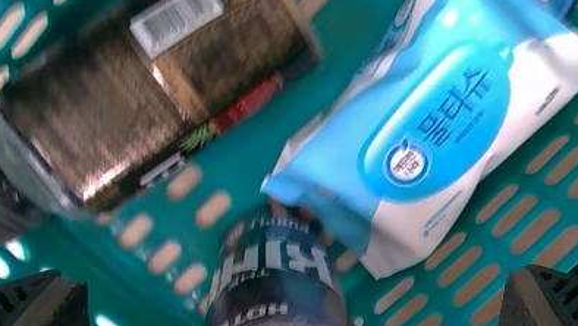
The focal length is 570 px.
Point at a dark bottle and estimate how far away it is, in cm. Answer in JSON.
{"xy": [96, 119], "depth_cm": 21.6}
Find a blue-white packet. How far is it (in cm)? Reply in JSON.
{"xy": [474, 66], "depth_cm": 23.7}
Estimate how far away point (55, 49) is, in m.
0.220
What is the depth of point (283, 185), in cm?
27.3
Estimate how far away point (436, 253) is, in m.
0.283
